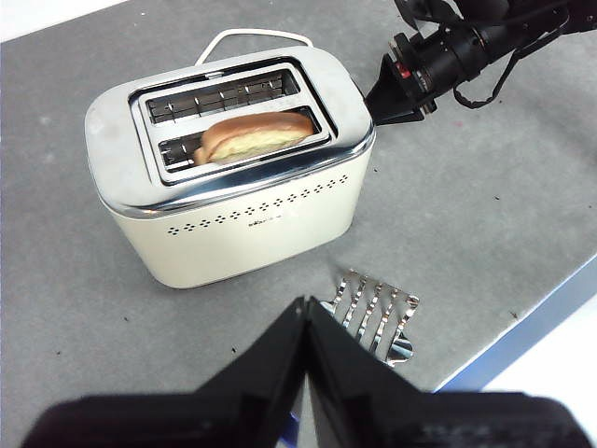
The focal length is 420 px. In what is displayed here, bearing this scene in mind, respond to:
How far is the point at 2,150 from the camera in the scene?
1.881 ft

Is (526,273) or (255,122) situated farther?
(526,273)

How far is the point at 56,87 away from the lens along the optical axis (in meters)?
0.633

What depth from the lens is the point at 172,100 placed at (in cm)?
39.0

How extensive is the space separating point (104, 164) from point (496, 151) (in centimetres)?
50.9

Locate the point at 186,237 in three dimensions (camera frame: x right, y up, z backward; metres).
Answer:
(-0.104, -0.011, -0.367)

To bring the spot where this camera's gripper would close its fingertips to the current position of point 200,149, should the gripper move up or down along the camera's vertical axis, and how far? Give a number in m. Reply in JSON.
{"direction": "up", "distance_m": 0.088}

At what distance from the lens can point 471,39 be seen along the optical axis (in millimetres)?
461

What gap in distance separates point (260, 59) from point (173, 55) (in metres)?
0.296

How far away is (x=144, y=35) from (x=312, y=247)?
17.47 inches

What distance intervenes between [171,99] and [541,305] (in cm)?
46.3

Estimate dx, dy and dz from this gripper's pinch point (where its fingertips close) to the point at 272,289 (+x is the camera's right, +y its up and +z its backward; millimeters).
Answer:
(-38, -49, -357)

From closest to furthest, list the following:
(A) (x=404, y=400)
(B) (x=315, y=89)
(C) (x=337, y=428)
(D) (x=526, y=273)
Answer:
1. (A) (x=404, y=400)
2. (C) (x=337, y=428)
3. (B) (x=315, y=89)
4. (D) (x=526, y=273)

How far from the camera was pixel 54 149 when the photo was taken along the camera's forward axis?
0.577 m

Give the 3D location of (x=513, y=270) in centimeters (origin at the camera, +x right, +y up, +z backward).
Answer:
(25.1, -5.5, -51.5)

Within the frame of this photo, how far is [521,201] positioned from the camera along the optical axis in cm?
56.4

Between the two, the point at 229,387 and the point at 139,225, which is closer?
the point at 229,387

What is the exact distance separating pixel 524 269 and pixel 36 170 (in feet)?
2.076

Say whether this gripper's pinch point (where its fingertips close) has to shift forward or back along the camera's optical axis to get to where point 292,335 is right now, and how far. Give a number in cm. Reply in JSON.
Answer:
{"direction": "back", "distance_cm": 3.1}

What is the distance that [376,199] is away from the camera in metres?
0.557

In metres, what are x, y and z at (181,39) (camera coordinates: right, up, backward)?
(-0.192, 0.287, -0.659)

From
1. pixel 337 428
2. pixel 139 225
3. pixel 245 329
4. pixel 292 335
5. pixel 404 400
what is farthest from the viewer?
pixel 245 329

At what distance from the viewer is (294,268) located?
1.654 feet

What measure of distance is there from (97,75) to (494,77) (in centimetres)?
61.6

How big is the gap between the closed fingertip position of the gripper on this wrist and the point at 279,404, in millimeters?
52

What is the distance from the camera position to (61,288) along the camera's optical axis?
481 mm

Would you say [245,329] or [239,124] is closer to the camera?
[239,124]
